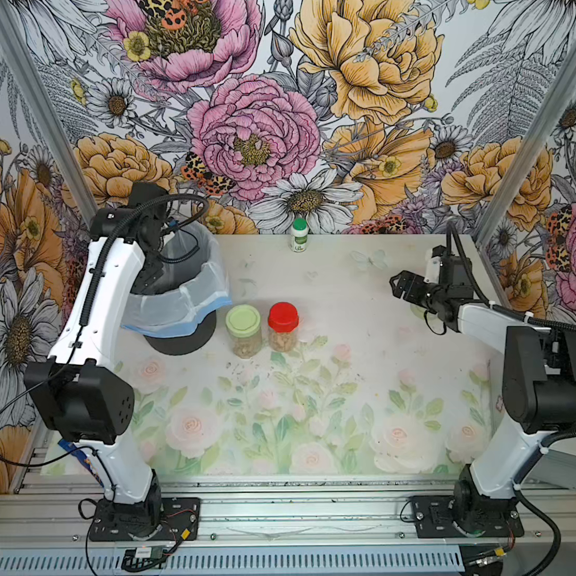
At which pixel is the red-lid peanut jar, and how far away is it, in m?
(283, 316), 0.928 m
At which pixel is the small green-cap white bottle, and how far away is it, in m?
(299, 228), 1.133 m
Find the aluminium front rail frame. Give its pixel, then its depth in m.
(246, 531), 0.745 m
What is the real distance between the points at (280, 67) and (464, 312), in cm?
65.1
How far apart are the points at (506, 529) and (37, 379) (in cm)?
83.6
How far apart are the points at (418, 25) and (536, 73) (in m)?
0.31
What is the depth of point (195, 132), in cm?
100.3
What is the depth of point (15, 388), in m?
0.86
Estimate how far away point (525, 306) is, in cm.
106.2
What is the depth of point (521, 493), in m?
0.61
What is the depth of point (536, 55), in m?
0.87
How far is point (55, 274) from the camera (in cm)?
101.4
